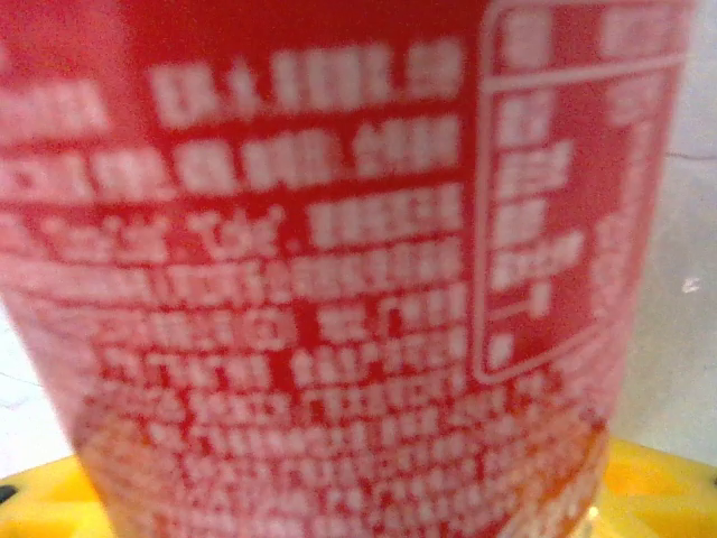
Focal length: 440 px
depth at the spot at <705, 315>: 3 inches
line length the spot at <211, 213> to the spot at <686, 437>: 4 inches
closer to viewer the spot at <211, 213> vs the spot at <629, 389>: the spot at <211, 213>
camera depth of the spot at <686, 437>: 3 inches
